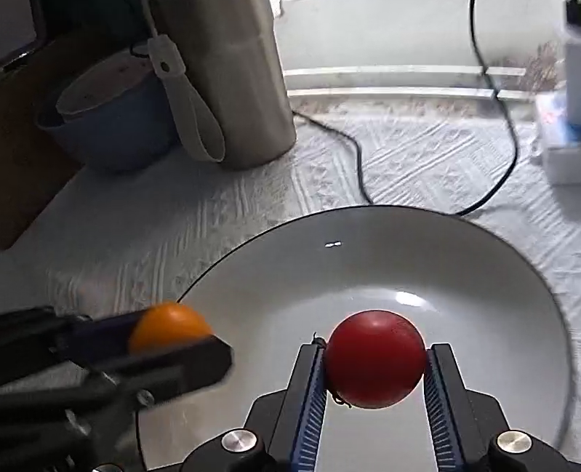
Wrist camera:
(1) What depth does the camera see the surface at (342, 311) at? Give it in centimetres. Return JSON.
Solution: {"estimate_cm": 21.1}
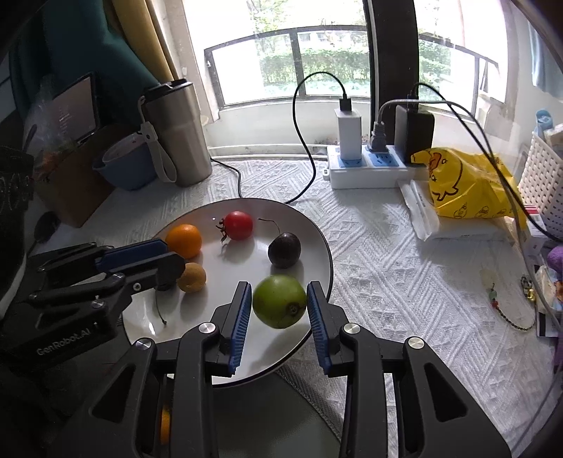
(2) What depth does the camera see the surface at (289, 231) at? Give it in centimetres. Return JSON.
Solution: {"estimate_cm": 19.0}
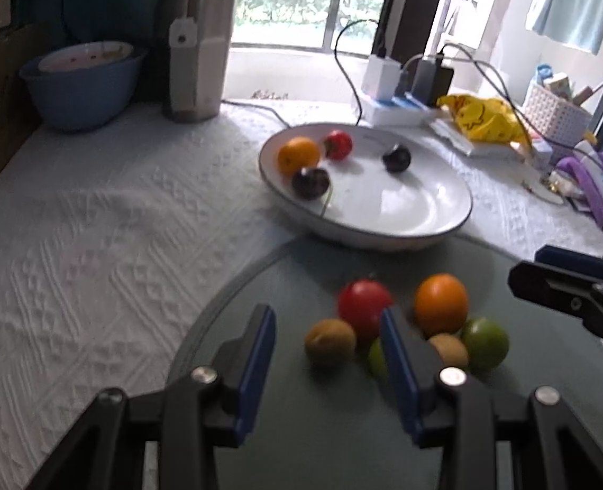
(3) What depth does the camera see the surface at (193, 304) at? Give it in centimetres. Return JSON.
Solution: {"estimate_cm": 17.6}
